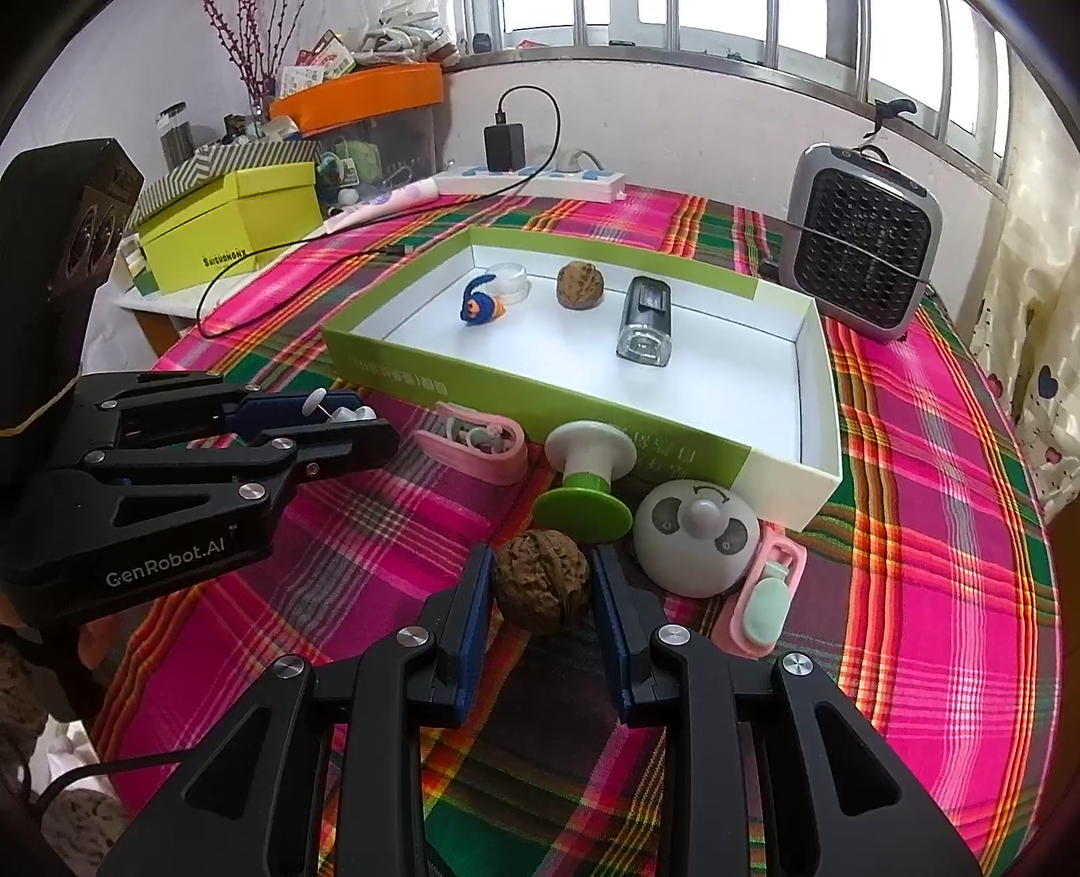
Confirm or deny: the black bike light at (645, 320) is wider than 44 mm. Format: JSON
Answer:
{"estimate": false}
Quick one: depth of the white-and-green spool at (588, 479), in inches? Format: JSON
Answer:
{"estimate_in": 5.3}
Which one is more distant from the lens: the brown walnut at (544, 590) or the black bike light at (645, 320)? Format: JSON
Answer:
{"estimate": "black bike light"}
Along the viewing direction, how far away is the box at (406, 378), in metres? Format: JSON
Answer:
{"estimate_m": 0.180}
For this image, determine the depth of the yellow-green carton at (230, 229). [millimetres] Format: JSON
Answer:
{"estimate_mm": 326}
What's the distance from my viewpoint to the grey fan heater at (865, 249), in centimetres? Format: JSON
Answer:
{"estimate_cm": 19.0}
